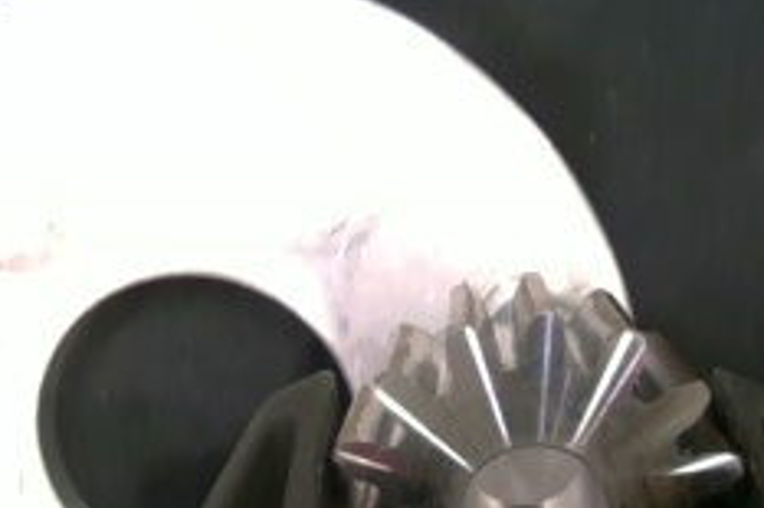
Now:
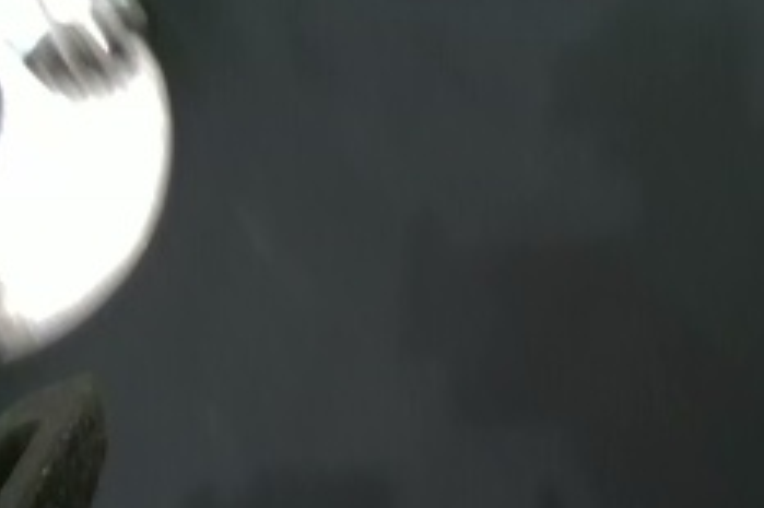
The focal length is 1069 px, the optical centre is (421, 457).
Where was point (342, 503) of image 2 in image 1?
out of view
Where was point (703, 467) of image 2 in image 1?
out of view
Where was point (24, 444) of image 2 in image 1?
on the gripper
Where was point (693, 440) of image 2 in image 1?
out of view
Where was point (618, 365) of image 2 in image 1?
out of view
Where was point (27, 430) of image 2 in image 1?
on the gripper
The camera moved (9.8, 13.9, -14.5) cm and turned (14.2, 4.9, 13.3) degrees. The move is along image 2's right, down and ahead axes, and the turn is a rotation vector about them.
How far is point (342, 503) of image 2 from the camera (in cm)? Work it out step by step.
In image 1: out of view, so can't triangulate
Depth ≈ 32.0 cm
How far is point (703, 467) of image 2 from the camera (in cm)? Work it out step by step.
In image 1: out of view, so can't triangulate
Depth ≈ 32.8 cm
